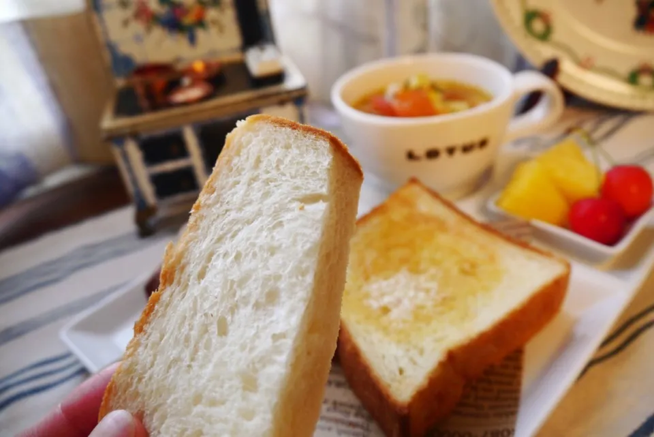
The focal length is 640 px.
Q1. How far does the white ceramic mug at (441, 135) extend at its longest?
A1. Around 12.5 cm long.

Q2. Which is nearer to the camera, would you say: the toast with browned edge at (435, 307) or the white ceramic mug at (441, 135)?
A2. Should be the toast with browned edge.

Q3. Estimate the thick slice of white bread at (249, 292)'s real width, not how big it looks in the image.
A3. About 6.2 cm, judging by the image.

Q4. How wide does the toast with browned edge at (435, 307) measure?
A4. My estimate is 9.8 cm.

